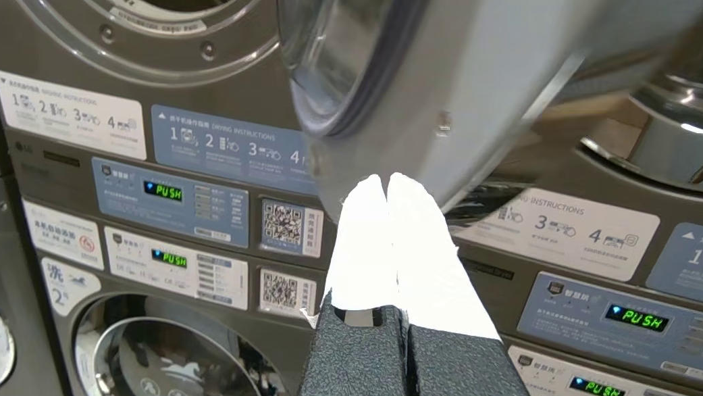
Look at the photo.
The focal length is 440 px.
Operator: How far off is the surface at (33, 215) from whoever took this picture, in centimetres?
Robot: 84 cm
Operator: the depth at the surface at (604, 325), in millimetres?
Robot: 584 mm
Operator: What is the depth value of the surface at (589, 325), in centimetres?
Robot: 59 cm
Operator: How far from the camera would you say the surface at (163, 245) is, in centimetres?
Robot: 77 cm
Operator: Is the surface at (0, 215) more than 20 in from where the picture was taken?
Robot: yes
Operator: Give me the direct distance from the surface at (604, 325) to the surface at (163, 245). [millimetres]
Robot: 699 mm
